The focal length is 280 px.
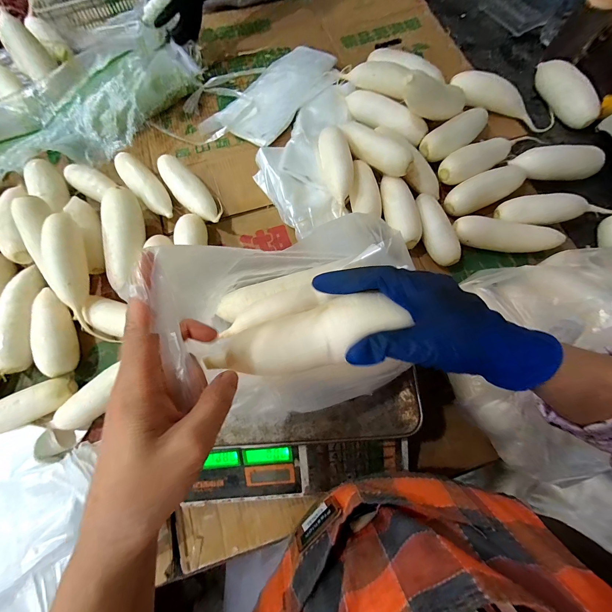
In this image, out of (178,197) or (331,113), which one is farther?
(331,113)

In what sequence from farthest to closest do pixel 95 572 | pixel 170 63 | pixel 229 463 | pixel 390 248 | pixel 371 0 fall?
pixel 371 0 > pixel 170 63 > pixel 229 463 > pixel 390 248 > pixel 95 572

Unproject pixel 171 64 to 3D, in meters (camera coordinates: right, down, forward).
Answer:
(-0.284, -0.511, 0.600)

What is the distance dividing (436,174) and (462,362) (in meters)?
0.467

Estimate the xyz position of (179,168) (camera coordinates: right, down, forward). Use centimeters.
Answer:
(-23.6, -25.6, 52.8)

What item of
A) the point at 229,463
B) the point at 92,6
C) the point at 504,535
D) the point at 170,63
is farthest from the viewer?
the point at 92,6

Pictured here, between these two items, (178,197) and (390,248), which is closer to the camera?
(390,248)

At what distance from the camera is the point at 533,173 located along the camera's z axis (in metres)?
0.561

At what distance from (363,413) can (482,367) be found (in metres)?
0.174

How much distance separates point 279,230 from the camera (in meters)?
0.546

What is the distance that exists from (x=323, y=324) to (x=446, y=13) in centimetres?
103.3

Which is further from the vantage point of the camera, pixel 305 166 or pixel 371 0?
pixel 371 0

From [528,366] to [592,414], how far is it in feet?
0.268

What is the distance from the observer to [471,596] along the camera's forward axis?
5.52 inches

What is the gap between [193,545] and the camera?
1.276 feet

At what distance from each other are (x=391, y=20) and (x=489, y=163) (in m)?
0.525

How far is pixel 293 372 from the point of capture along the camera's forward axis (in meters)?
0.231

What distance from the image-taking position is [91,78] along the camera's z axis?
1.880ft

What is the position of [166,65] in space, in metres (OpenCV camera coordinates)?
(-0.290, -0.503, 0.593)

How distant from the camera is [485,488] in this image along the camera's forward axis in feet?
2.115

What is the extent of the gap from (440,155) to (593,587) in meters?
0.597

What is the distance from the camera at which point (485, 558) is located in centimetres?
18.3

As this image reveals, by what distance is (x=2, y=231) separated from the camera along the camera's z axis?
492mm
